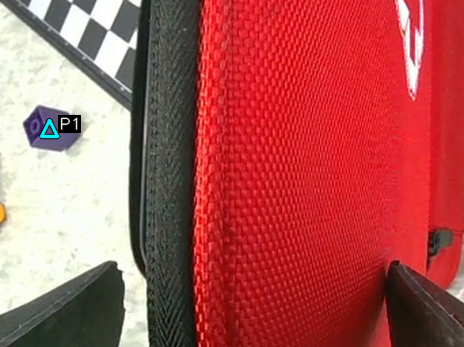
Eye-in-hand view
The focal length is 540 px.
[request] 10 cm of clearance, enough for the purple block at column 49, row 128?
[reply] yes
